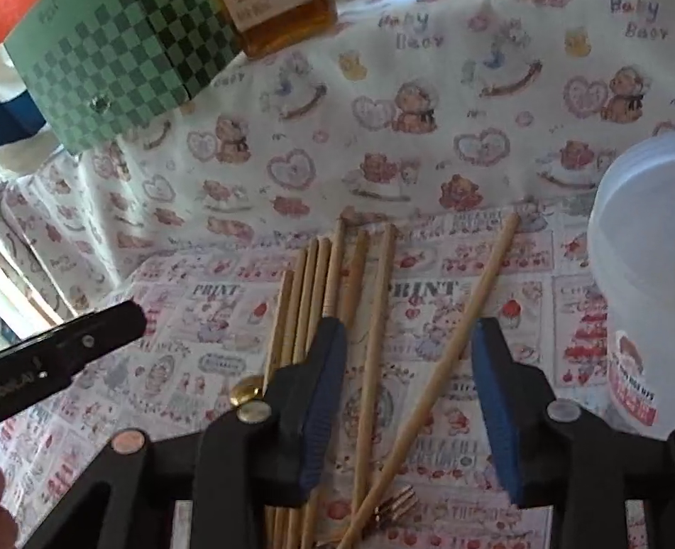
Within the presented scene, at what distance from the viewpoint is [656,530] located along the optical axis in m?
0.06

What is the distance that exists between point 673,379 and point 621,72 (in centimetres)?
17.9

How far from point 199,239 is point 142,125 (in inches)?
5.03

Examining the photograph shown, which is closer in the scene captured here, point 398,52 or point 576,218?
point 398,52

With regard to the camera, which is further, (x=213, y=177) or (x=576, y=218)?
(x=213, y=177)

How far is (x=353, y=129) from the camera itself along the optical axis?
0.882 ft

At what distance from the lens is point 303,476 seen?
0.248 feet

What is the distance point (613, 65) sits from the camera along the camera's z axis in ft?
0.61

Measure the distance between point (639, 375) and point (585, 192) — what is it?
176mm

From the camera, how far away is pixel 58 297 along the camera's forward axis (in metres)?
0.59

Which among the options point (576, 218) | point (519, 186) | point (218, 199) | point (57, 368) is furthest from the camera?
point (218, 199)

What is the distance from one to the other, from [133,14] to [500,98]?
23.4 cm

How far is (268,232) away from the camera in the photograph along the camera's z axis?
37.2 centimetres

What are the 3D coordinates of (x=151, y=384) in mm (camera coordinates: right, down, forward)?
(-142, 85, 302)

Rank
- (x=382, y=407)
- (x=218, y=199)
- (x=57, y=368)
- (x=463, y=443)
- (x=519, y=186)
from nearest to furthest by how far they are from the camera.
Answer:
(x=57, y=368), (x=463, y=443), (x=382, y=407), (x=519, y=186), (x=218, y=199)

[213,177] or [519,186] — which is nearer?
[519,186]

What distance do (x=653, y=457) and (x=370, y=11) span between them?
0.885 ft

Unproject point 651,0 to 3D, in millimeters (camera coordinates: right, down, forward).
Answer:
(160, -141, 148)

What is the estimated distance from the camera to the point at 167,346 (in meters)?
0.33

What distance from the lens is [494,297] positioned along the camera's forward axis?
23.7 cm

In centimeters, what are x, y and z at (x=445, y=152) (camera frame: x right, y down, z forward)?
(6.9, -7.8, 26.4)

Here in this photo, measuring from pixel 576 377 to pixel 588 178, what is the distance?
0.14 m

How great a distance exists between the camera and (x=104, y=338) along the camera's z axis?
176 millimetres
